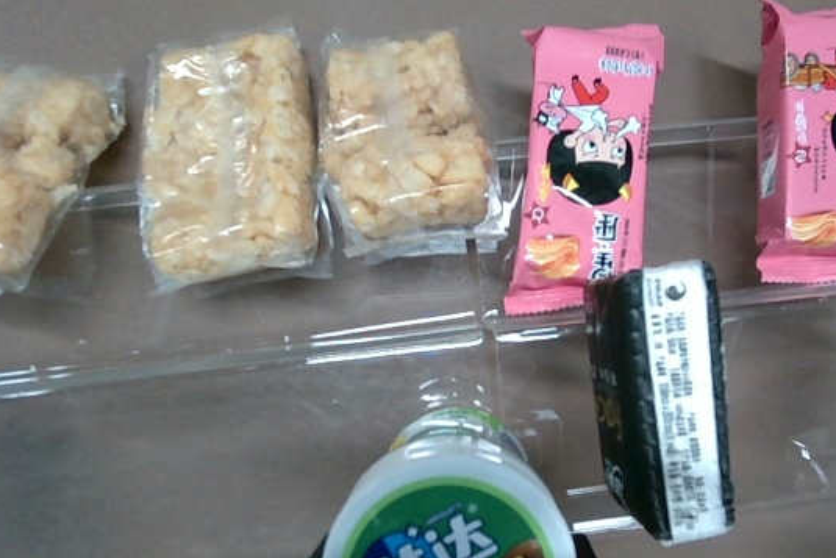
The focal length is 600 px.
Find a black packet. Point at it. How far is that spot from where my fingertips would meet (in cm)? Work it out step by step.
Where the fingertips would meet: at (461, 556), depth ≈ 15.5 cm
Black packet: at (653, 318), depth ≈ 15.8 cm
Ahead = object depth - fingertip depth = 15.8 - 15.5 = 0.3 cm
Right of the fingertips ≈ 5.0 cm
Down from the fingertips ≈ -6.2 cm
Distance = √(ahead² + right² + down²) = √(0.3² + 5.0² + (-6.2)²) = 8.0 cm
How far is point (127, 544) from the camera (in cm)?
28.2
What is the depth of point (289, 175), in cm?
24.2
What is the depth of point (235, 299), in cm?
28.3
